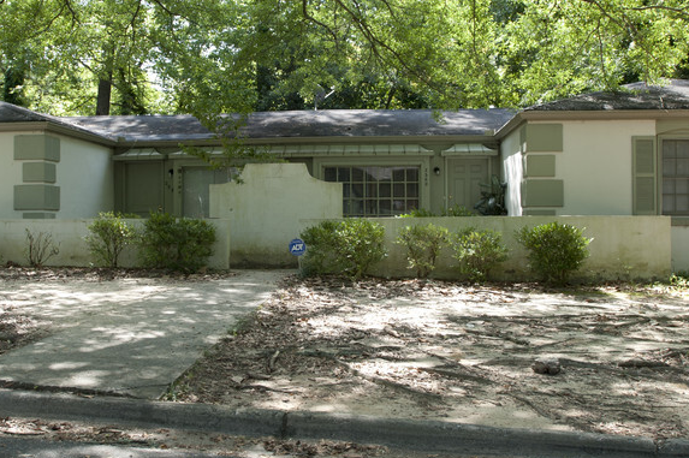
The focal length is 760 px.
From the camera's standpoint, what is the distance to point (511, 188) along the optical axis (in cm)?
1601

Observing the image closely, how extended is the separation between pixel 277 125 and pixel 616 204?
26.9ft

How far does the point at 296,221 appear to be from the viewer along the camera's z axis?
1441cm

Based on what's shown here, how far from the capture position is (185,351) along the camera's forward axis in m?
6.41

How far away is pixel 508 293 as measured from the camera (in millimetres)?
11168

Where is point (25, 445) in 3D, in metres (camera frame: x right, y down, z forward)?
(-1.85, 1.25, 4.36)

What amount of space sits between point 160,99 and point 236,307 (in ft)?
74.9

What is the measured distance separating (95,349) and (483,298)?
19.0 ft

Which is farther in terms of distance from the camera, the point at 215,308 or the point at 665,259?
the point at 665,259

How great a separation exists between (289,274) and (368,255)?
4.70 ft

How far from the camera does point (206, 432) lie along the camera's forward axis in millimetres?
4765

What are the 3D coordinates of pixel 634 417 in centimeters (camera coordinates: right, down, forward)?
(182, 118, 488)

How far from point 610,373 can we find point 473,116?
1389 centimetres

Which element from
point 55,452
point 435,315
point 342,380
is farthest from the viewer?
point 435,315

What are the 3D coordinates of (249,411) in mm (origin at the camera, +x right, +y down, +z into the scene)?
(-606, 1153, 4807)

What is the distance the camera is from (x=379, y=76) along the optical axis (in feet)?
43.2

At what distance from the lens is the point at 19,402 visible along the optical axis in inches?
200

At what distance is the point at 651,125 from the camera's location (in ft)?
45.5

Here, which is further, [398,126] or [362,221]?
[398,126]

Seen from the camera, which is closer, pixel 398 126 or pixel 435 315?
pixel 435 315

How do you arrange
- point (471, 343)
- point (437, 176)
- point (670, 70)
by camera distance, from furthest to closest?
point (437, 176) → point (670, 70) → point (471, 343)

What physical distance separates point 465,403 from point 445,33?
1226 centimetres

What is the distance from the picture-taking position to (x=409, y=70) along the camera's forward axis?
1236 centimetres
